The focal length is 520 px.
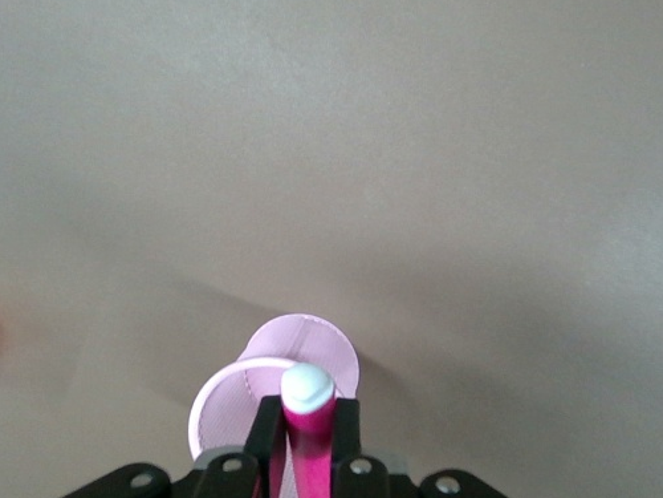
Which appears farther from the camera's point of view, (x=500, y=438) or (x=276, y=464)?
(x=500, y=438)

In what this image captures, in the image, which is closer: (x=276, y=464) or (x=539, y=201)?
(x=276, y=464)

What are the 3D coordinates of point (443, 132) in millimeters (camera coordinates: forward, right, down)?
(326, 71, -74)

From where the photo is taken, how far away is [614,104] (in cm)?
31.3

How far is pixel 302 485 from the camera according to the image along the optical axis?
166 mm

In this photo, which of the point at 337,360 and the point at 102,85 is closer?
the point at 337,360

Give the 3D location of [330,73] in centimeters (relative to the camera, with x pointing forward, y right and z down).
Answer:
(32.9, 0.0, -11.2)

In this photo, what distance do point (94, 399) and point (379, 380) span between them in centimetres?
21.1

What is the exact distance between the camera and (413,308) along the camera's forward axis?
0.344m

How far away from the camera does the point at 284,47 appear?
1.081 feet

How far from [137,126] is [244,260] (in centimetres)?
11.5

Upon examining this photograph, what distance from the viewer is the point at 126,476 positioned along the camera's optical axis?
4.35 inches

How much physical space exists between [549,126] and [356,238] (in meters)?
0.141

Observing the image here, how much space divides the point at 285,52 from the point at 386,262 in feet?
0.492

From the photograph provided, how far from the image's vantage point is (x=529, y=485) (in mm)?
353

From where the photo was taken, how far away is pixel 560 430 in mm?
346

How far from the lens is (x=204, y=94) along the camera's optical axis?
339 mm

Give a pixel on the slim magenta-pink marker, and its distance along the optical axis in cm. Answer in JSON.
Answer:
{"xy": [306, 442], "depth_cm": 14.7}
